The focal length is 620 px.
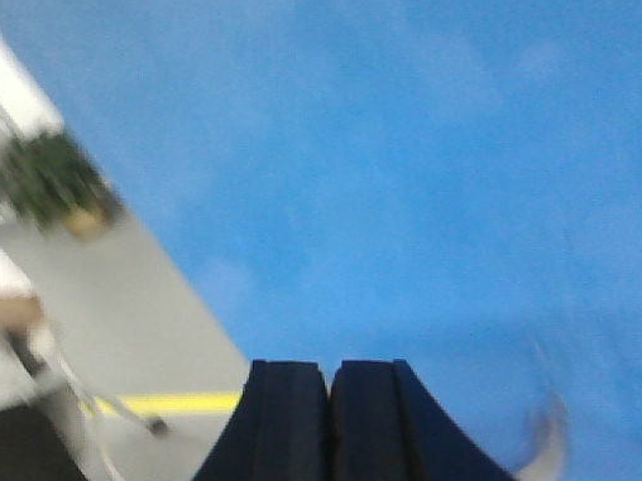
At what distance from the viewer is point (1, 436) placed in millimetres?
1264

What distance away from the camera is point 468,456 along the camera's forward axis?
0.280 feet

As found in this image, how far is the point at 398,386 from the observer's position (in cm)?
10.2

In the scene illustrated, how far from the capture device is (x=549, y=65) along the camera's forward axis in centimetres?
27.3

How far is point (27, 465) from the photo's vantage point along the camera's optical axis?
1200mm

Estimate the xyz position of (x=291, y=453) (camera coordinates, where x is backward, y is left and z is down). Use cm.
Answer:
(-8.7, 0.4, 2.9)

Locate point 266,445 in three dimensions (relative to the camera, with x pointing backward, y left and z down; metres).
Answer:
(-0.089, 0.008, 0.029)

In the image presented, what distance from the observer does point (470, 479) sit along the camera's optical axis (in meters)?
0.080

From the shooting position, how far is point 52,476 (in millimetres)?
1187

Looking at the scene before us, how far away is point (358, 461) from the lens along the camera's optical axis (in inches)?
3.41

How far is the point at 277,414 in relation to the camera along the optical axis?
0.310ft

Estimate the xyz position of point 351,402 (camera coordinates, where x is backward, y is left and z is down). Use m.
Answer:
(-0.098, -0.005, 0.025)
